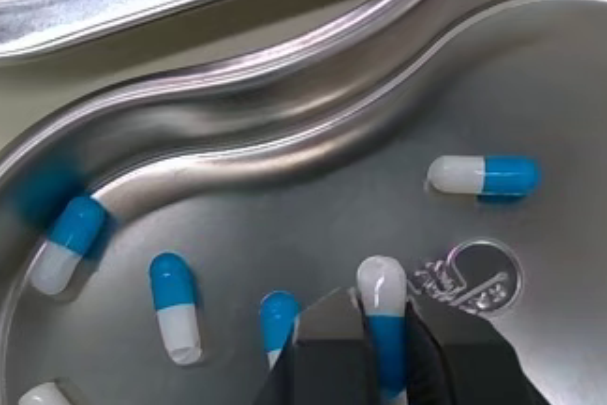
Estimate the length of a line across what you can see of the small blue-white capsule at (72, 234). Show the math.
True span ≈ 2.0 cm
Opposite edges: (38, 290), (94, 201)
Apparent span = √((94 − 38)² + (290 − 201)²) = 105 px
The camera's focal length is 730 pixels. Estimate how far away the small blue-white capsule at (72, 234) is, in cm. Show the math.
Depth = focal length × true span / apparent span = 730 × 2.0 / 105 = 13.9 cm
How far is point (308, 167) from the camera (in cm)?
14.8
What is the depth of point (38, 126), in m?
0.128
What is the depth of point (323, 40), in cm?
12.9
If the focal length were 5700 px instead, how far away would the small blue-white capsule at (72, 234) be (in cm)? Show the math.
Depth = focal length × true span / apparent span = 5700 × 2.0 / 105 = 108.6 cm
